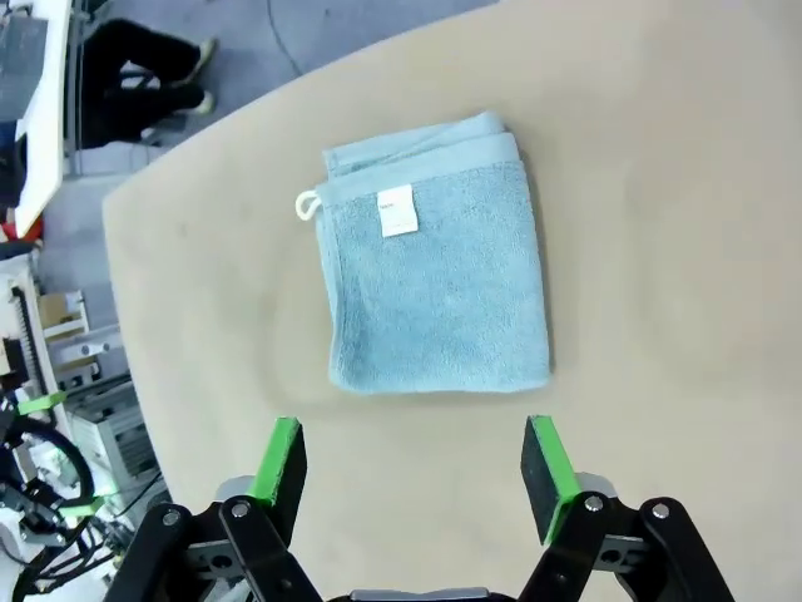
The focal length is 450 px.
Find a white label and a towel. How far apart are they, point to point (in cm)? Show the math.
White label: at (396, 207), depth ~ 32.8 cm
Towel: at (424, 225), depth ~ 32.0 cm
Gap across the image ~ 2.5 cm
Depth gap = 32.8 - 32.0 = 0.8 cm
Distance = sqrt(gap across the image**2 + depth gap**2) = sqrt(2.5**2 + 0.8**2) = 2.6 cm
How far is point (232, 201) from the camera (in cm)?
43.4
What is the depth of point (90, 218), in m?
2.603
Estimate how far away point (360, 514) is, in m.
0.439
